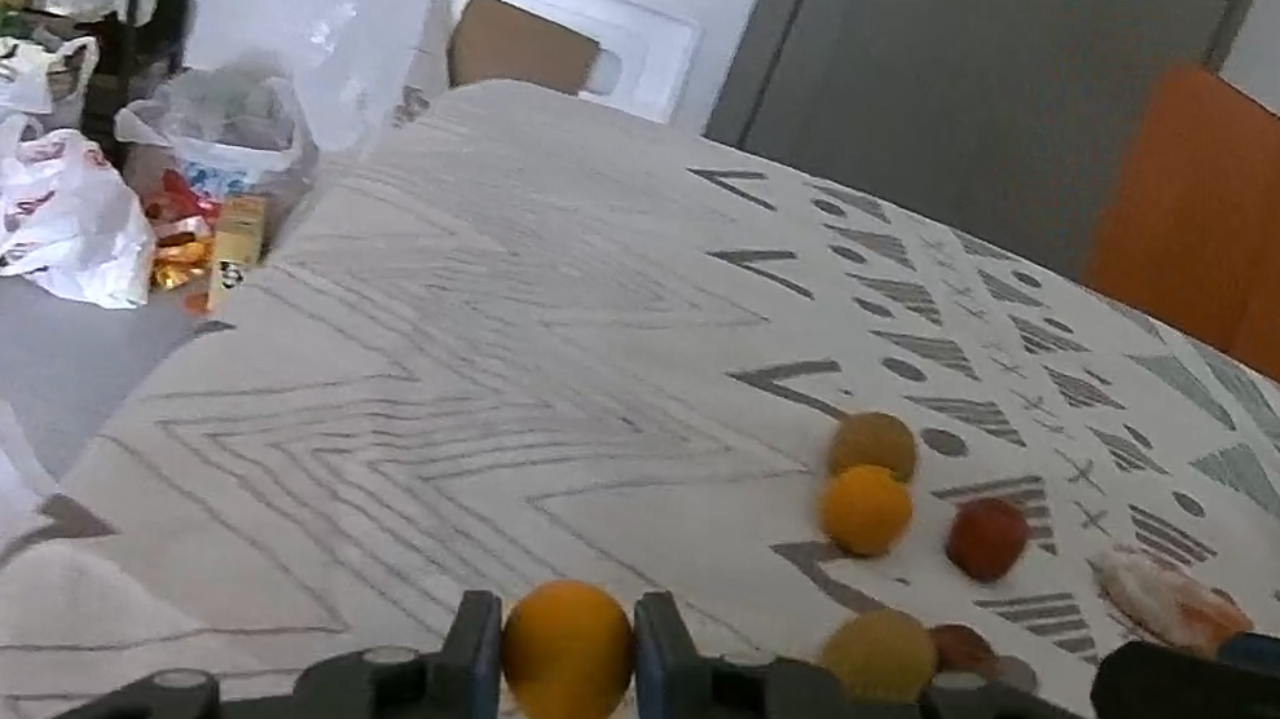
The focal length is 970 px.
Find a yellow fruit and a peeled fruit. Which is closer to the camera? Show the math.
Yellow fruit: at (564, 635), depth ≈ 13.6 cm
Peeled fruit: at (866, 437), depth ≈ 27.5 cm
Comparison: 13.6 < 27.5
Answer: yellow fruit
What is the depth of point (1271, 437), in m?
0.438
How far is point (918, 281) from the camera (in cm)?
43.4
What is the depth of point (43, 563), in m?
0.173
